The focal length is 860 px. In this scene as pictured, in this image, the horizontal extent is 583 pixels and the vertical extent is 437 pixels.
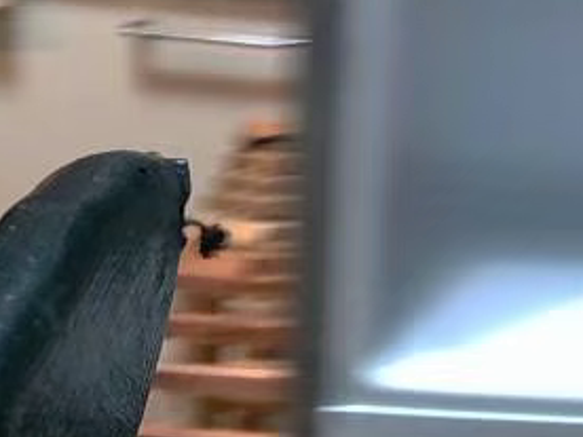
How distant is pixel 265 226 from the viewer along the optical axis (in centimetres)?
58.6

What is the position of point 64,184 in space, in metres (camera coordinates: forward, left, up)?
(0.084, 0.021, 0.003)

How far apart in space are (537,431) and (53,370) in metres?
0.34

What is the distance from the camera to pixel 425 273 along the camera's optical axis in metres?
0.46

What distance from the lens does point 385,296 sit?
1.408ft

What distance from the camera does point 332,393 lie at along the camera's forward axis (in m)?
0.38

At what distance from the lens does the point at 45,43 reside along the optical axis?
2.591 ft

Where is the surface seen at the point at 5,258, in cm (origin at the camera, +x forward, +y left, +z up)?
(7.4, 2.3, -0.3)

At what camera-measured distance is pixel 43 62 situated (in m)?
0.80

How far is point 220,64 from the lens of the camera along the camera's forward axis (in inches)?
30.47

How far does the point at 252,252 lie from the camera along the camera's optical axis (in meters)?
0.56

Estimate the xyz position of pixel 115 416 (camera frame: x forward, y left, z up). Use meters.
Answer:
(0.085, 0.016, -0.018)

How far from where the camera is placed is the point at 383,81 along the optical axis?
32.5cm
